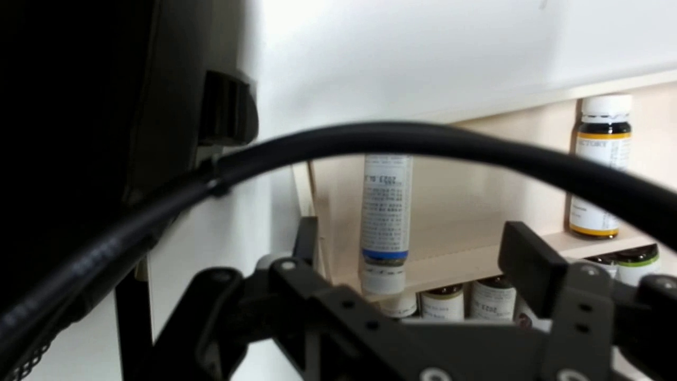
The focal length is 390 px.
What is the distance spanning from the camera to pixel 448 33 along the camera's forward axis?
8.02 inches

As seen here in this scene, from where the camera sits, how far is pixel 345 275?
0.759 feet

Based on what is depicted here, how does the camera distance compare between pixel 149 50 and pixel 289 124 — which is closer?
pixel 149 50

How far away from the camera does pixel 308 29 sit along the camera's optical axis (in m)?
0.198

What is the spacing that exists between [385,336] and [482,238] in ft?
0.553

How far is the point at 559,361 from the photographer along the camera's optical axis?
7.4 cm

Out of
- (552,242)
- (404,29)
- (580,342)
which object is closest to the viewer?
(580,342)

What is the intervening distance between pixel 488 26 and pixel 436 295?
0.486 ft

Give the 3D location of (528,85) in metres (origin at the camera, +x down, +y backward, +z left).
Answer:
(-0.059, -0.214, -0.104)

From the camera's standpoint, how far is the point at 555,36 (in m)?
0.208

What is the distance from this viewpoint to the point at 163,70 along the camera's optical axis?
0.137m

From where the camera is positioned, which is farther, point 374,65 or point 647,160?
point 647,160

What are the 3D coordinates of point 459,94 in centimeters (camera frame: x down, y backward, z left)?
(-5.4, -21.2, -6.5)

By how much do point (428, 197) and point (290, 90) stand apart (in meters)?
0.097

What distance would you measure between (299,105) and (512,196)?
0.134m

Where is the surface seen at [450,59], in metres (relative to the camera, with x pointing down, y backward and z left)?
(-0.072, -0.207, -0.059)

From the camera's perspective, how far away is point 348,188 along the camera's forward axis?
22.0cm

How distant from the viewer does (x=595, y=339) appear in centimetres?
8.2

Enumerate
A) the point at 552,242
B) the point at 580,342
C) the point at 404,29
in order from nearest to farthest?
the point at 580,342 → the point at 404,29 → the point at 552,242

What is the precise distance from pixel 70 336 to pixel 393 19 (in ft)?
0.838

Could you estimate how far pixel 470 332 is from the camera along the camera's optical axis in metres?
0.093

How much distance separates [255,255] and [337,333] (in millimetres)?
148

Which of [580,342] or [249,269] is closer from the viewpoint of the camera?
[580,342]
